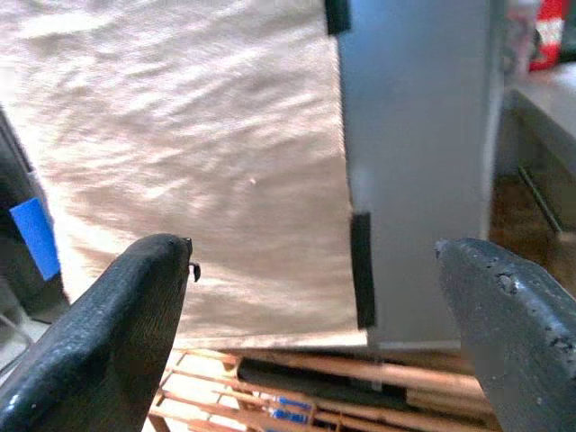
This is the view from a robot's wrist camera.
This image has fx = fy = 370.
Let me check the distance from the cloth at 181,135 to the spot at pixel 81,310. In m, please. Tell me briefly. 0.234 meters or so.
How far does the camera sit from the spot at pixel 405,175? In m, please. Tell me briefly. The depth is 0.258 meters.
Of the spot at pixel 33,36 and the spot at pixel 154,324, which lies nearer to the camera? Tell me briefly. Going with the spot at pixel 154,324.
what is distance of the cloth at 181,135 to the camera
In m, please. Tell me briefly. Its depth is about 0.277 meters.
